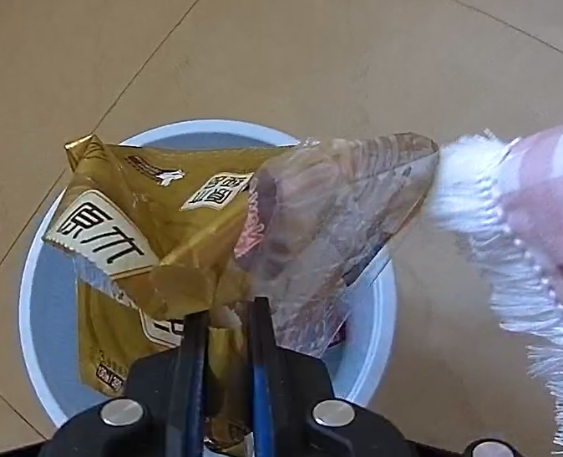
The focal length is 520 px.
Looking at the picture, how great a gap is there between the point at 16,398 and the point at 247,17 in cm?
59.5

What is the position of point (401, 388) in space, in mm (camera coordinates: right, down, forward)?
(128, 169, 520)

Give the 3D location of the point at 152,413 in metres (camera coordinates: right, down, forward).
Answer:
(-0.022, 0.032, 0.083)

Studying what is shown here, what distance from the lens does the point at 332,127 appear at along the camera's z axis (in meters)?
0.618

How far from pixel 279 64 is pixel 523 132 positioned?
328 millimetres

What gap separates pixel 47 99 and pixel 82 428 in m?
0.711

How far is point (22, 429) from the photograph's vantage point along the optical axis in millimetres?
538

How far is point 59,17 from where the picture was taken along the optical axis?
72.6 cm

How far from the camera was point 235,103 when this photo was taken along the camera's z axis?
2.103 ft

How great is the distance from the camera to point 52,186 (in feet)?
2.072

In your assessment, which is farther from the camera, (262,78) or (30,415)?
(262,78)

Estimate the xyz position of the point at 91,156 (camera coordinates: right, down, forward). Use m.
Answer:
(-0.057, -0.021, 0.147)

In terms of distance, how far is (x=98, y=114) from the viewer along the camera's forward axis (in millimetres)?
658

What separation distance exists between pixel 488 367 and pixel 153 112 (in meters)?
0.514

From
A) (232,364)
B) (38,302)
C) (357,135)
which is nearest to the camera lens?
(232,364)

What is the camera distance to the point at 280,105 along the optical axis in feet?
2.077

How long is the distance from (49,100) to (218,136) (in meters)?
0.458

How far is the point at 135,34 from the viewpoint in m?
0.695

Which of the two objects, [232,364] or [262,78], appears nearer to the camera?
[232,364]

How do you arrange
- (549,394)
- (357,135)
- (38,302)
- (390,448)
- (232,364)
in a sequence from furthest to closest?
(357,135)
(549,394)
(38,302)
(232,364)
(390,448)

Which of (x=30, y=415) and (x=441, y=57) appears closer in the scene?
(x=30, y=415)

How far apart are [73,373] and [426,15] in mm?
618

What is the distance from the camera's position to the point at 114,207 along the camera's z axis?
0.131 meters
